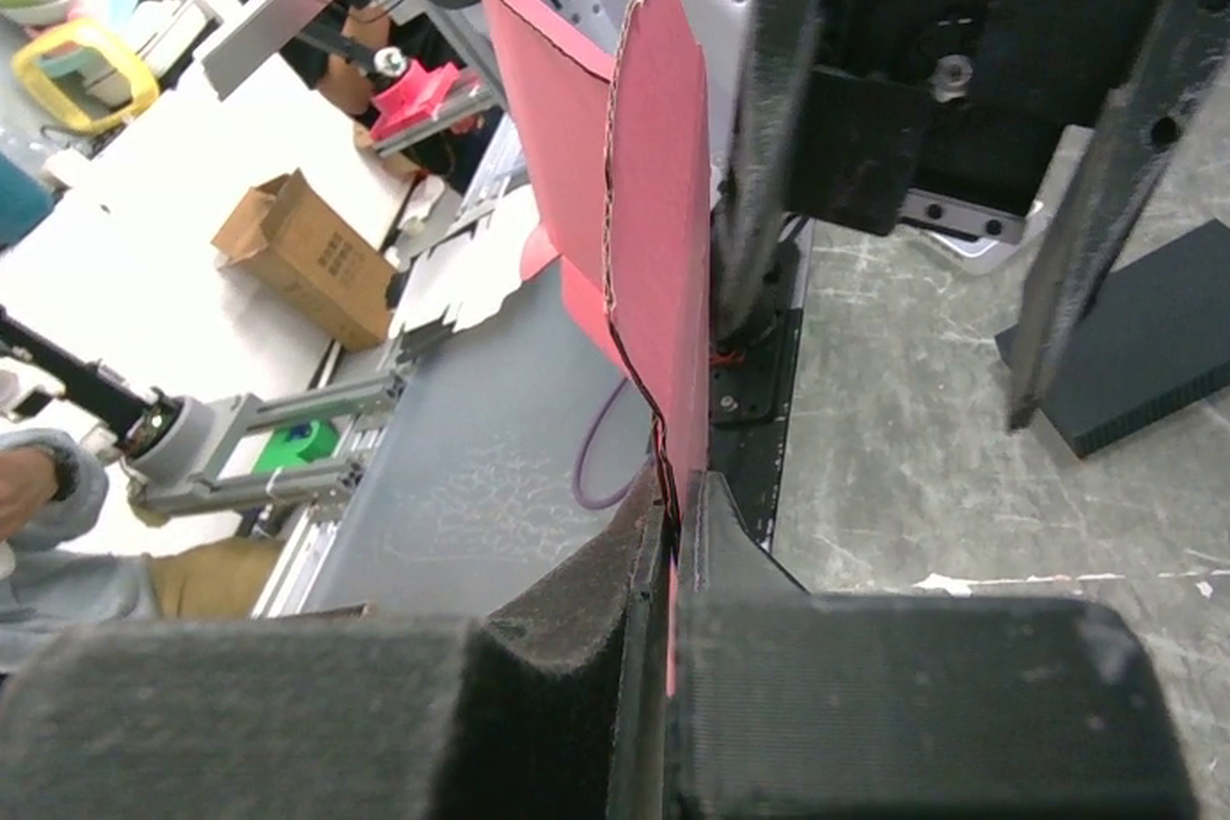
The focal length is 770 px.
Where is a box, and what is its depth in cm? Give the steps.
Position in the image: (286, 242)
Edge pixels: (289, 303), (344, 221)
Apparent span = √((344 − 289)² + (303 − 221)²) = 99 px
Physical span ≈ 35.6 cm
Depth = focal length × physical span / apparent span = 770 × 35.6 / 99 = 276.9 cm
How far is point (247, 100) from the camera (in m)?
2.81
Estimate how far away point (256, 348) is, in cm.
265.2
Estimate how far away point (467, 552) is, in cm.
68.3
